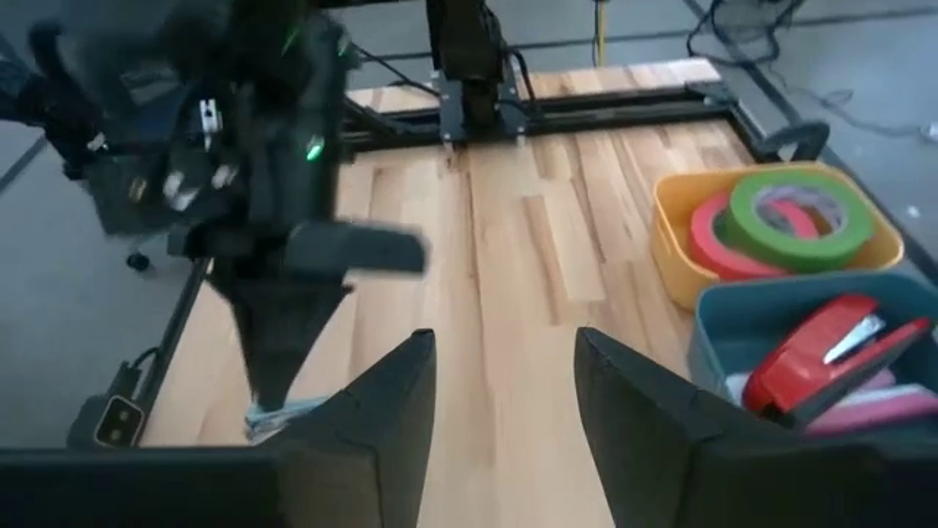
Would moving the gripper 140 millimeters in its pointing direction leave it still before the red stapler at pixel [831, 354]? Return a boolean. true
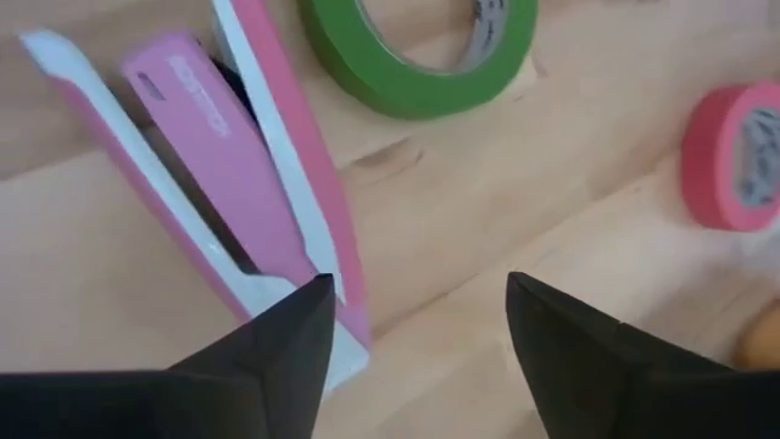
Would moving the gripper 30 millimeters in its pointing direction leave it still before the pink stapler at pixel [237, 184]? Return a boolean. true
